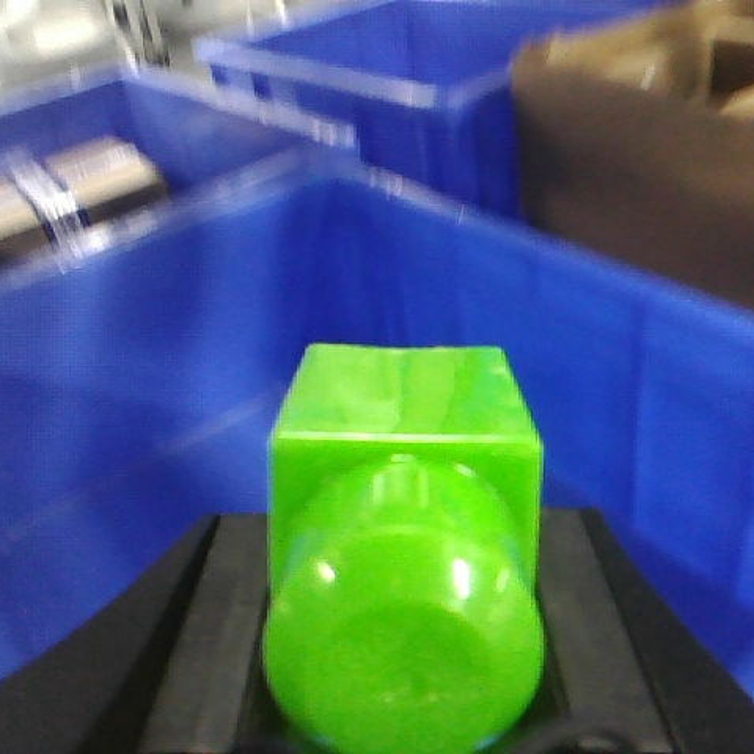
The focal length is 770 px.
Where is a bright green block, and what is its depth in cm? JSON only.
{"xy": [407, 415], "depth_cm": 10.0}
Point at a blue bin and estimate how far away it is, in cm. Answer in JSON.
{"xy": [671, 426], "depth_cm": 38.5}
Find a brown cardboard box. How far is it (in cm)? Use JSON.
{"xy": [687, 157], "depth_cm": 52.1}
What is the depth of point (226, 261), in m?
0.530
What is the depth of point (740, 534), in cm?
37.7
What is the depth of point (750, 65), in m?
0.666
